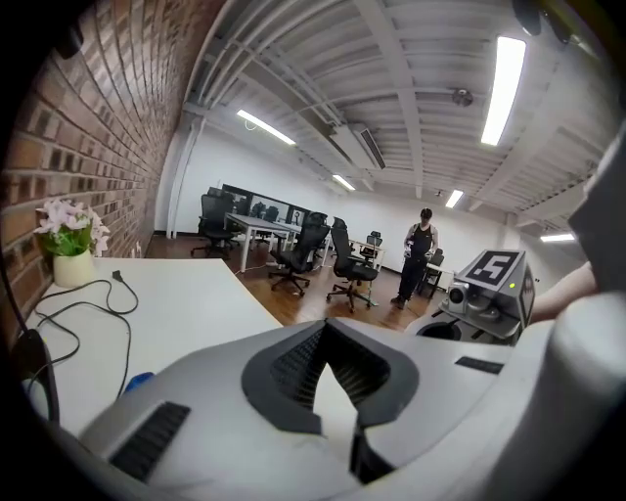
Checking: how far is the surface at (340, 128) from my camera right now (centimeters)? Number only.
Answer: 209.5
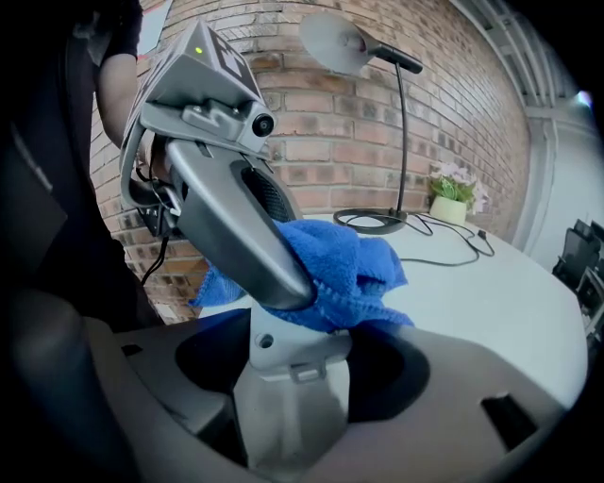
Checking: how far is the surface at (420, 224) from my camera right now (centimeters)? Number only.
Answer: 31.0
